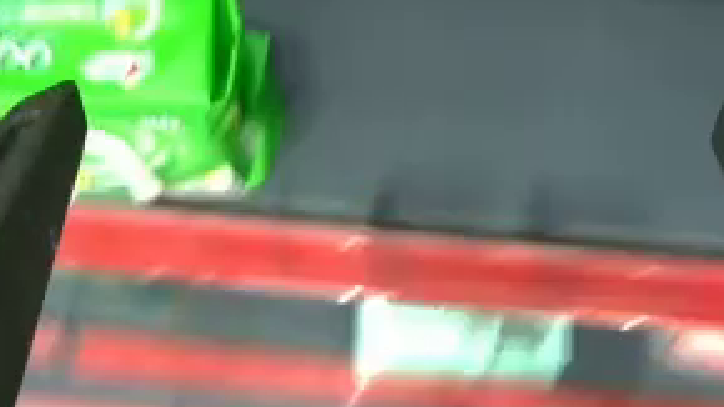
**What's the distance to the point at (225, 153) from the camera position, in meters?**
0.315 m

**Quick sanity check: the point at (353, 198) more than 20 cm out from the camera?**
yes

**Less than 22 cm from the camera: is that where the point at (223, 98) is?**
no

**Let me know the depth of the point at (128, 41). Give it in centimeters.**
28.1 cm

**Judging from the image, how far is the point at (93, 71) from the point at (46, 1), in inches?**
1.5 in

